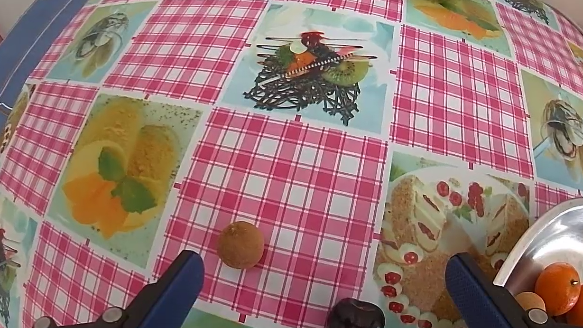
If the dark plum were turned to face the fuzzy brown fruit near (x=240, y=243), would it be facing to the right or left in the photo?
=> left
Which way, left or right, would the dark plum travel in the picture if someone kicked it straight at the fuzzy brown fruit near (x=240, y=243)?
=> left
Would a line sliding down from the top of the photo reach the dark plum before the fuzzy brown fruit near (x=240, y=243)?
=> no
